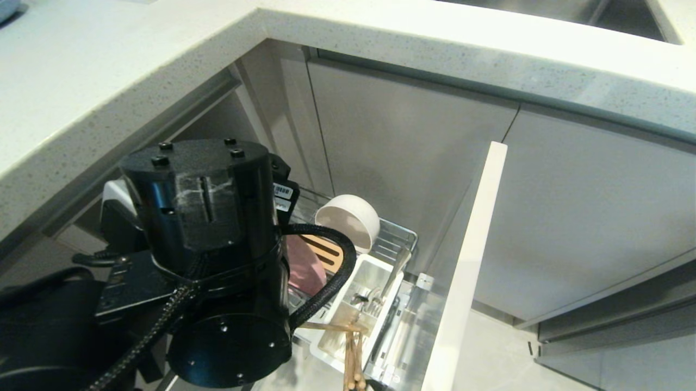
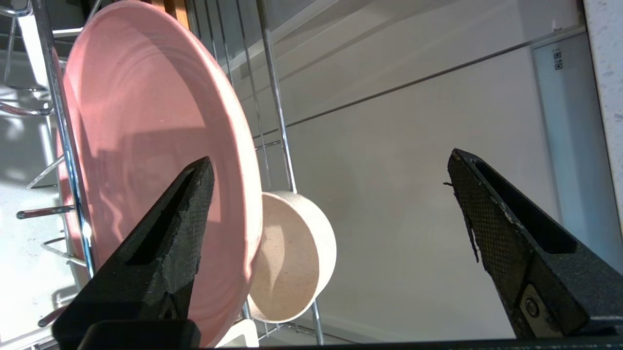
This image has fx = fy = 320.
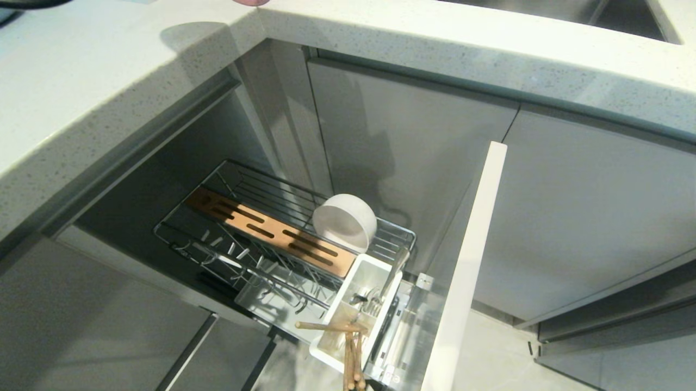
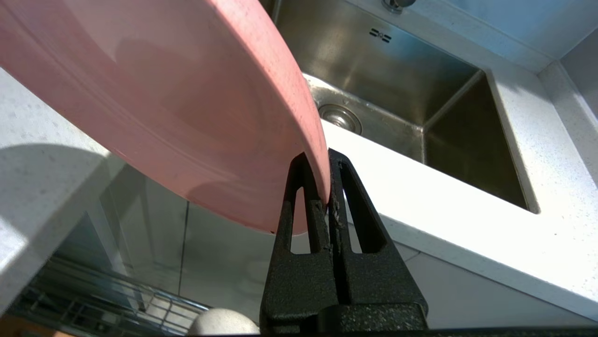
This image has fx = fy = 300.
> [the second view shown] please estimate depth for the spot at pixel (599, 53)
22 centimeters
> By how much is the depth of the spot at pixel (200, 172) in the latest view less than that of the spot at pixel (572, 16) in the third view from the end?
4 centimeters
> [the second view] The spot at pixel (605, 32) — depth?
22 centimeters
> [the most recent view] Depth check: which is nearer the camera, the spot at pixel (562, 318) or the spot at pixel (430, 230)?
the spot at pixel (430, 230)
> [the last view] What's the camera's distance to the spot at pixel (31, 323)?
38 centimeters
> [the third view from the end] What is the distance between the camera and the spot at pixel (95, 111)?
23 centimeters
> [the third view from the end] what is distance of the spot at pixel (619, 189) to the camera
22 centimeters
